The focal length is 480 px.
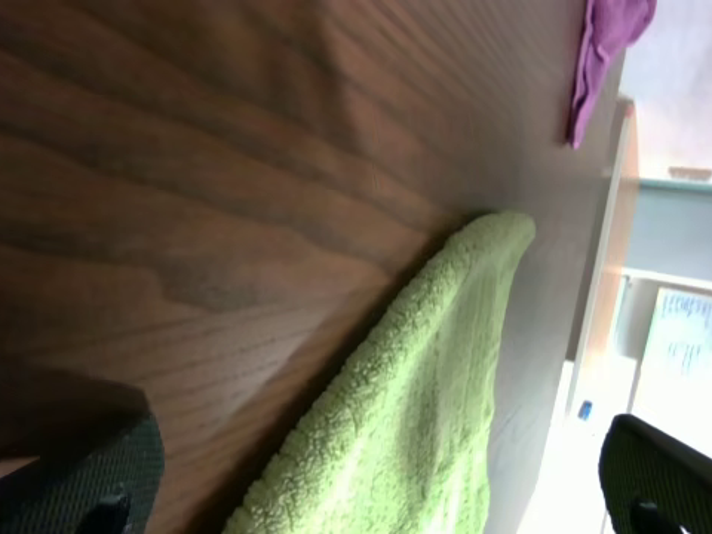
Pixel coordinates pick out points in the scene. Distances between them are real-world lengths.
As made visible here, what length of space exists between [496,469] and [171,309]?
17.48 inches

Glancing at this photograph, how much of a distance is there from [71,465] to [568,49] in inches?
17.10

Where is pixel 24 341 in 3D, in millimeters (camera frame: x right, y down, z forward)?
(-51, 12, 76)

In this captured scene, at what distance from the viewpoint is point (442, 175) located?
20.6 cm

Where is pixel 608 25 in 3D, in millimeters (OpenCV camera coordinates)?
(223, -213, 413)

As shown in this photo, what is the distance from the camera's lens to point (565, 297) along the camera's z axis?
692 mm

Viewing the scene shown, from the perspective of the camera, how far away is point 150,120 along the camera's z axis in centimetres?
8.7

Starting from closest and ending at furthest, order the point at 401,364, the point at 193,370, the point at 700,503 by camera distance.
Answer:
the point at 700,503
the point at 193,370
the point at 401,364

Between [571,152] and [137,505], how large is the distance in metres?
0.512

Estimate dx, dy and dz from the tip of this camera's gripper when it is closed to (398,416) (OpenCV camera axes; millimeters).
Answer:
(15, 28, 104)

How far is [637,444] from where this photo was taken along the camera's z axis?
8.1 cm

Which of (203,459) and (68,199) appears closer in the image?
(68,199)

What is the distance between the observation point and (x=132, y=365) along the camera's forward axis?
9.3cm

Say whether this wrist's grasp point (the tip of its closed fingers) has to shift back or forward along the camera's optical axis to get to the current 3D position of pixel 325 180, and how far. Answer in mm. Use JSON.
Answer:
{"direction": "forward", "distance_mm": 40}

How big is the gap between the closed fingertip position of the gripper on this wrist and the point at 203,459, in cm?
4.5

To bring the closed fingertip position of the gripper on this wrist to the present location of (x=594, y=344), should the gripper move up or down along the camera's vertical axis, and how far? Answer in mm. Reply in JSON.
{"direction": "down", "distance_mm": 192}

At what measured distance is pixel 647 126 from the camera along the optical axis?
1.328m

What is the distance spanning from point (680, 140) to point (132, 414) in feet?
5.582

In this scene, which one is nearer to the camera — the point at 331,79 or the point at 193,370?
the point at 193,370

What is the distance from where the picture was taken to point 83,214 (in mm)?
80

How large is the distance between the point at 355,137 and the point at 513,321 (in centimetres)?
29.8

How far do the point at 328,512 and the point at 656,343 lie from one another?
341.9 centimetres

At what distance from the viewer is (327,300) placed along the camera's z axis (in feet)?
0.482

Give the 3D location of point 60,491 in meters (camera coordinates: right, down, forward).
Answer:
(-0.042, 0.032, 0.069)

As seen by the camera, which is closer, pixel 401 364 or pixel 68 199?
pixel 68 199

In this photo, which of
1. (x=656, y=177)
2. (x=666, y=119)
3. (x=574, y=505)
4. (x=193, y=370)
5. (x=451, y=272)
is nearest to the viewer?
(x=193, y=370)

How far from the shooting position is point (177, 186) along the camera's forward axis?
9.4 cm
